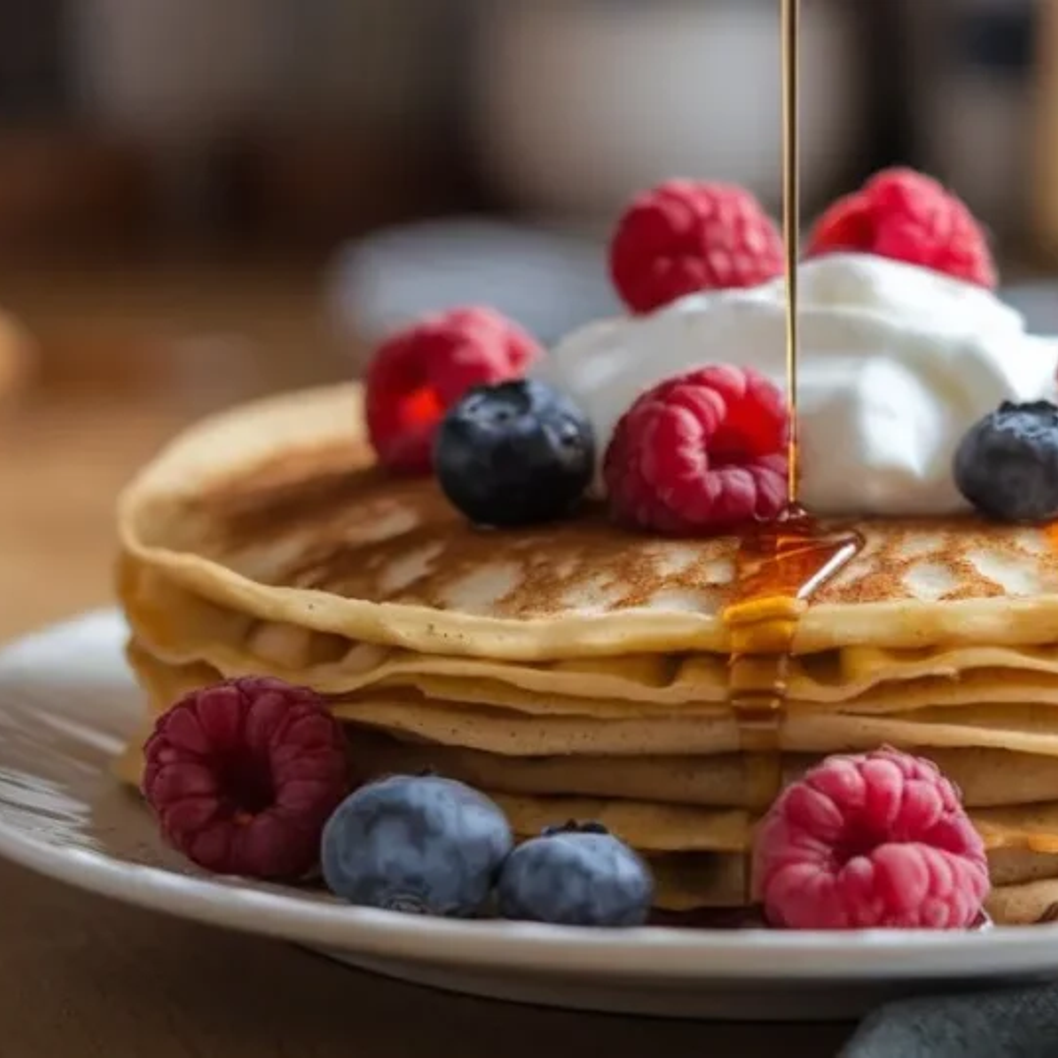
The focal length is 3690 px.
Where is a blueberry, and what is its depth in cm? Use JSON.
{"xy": [415, 846], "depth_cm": 33.9}
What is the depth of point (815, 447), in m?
0.393
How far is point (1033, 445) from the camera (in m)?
0.380
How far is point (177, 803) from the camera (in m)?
0.358
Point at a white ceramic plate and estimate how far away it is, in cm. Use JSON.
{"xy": [107, 842], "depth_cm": 37.2}
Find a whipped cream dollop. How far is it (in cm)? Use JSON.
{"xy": [848, 372], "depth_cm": 40.1}
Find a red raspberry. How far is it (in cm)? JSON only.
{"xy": [872, 848], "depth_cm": 34.0}
